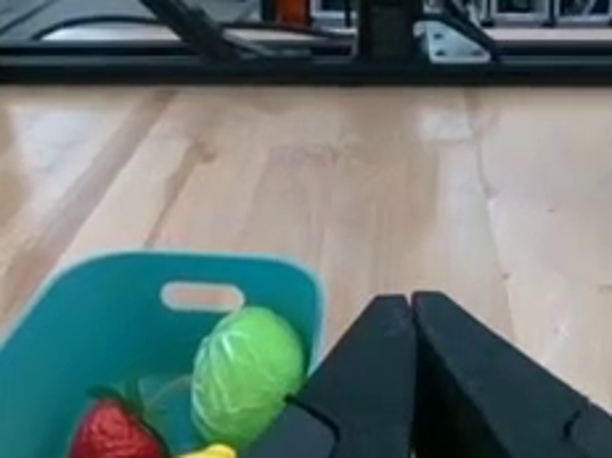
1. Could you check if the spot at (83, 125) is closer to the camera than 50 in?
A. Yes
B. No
A
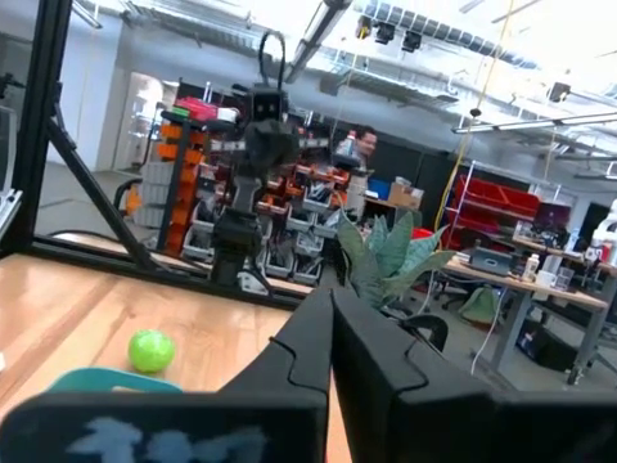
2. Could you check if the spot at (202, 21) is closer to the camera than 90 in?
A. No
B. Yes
A
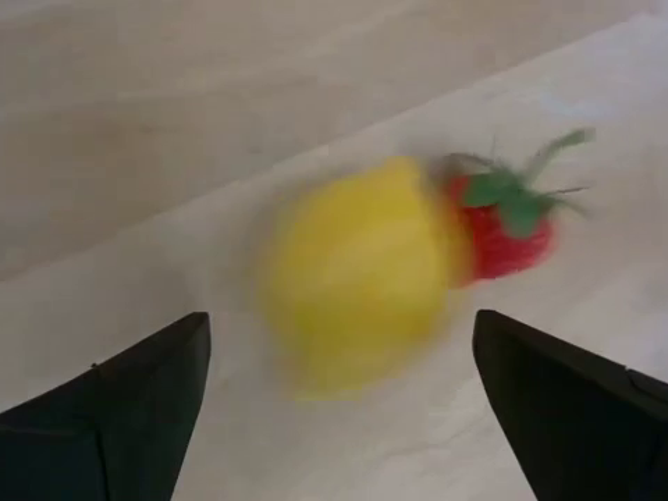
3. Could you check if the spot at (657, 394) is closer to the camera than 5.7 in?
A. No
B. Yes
B
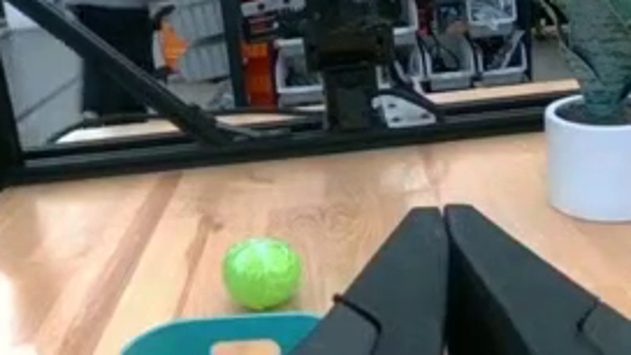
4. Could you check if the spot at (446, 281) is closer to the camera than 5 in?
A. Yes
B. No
A
